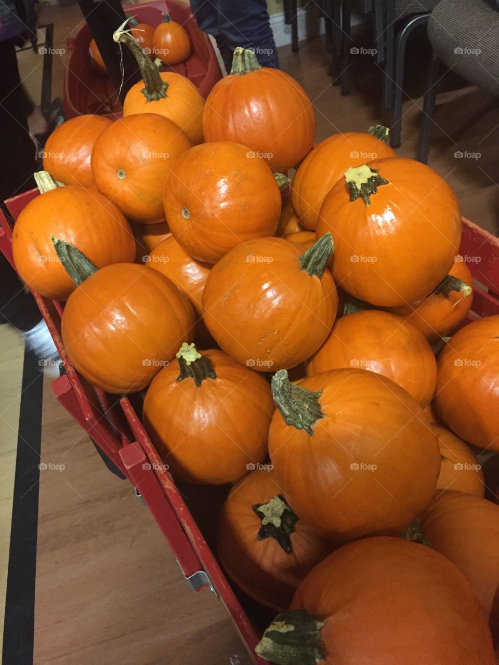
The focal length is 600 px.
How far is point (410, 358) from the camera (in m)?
0.641
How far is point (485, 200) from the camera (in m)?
1.397
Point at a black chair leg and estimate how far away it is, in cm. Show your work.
Pixel: (401, 74)
Edges: (391, 145), (411, 16)
Size in the image = sqrt((411 - 391)**2 + (145 - 16)**2) = 131 px
Actual size ~ 31.0 cm
Distance = focal length * actual size / size in the image = 600 * 31.0 / 131 = 142.0 cm
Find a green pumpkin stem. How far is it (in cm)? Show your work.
Pixel: (144, 67)
Edges: (120, 26), (162, 98)
Size in the image = sqrt((162 - 120)**2 + (98 - 26)**2) = 83 px
Actual size ~ 11.2 cm
Distance = focal length * actual size / size in the image = 600 * 11.2 / 83 = 81.0 cm
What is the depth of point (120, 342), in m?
0.651
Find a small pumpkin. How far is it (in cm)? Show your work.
Pixel: (351, 452)
Edges: (278, 372), (412, 520)
Size in the image = sqrt((412 - 278)**2 + (520 - 372)**2) = 200 px
Actual size ~ 18.0 cm
Distance = focal length * actual size / size in the image = 600 * 18.0 / 200 = 54.0 cm
